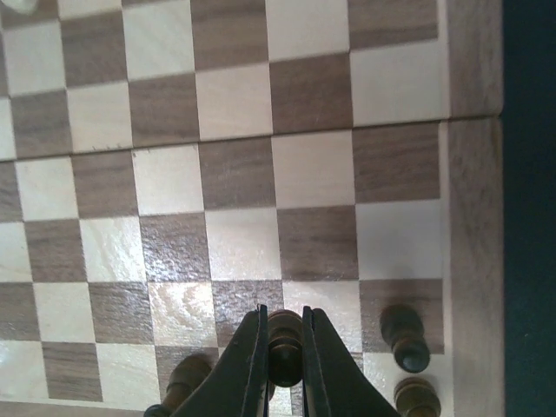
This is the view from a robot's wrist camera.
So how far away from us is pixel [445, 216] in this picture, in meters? Depth: 0.12 meters.
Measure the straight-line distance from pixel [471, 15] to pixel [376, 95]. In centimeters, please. Roughly 4 centimeters in a straight line.
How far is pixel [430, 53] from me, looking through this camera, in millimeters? 120 millimeters, roughly.
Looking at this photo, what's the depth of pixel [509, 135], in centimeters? Around 14 centimeters.
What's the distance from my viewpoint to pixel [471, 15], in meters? Maybe 0.12 meters.
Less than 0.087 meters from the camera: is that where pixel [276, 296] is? No
